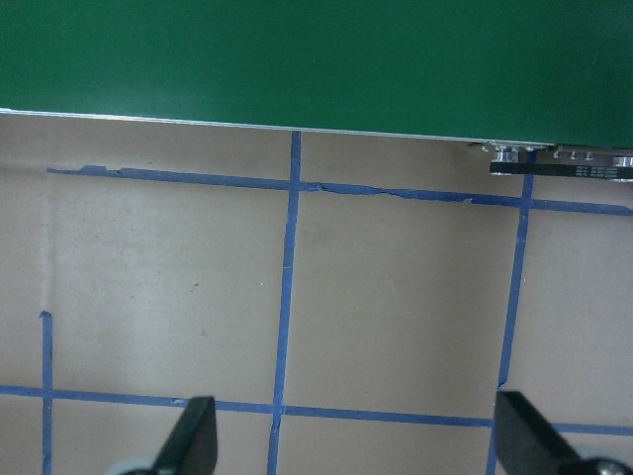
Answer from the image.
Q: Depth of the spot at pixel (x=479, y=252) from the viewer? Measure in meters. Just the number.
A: 0.476
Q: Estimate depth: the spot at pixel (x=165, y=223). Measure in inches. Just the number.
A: 18.5
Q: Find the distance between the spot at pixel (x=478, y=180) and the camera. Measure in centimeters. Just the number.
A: 46.8
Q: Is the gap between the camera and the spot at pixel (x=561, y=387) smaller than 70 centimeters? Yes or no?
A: Yes
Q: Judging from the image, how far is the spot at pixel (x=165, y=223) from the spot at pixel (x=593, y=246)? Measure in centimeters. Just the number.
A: 44.3
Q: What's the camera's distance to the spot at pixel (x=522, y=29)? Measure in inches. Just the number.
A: 15.1
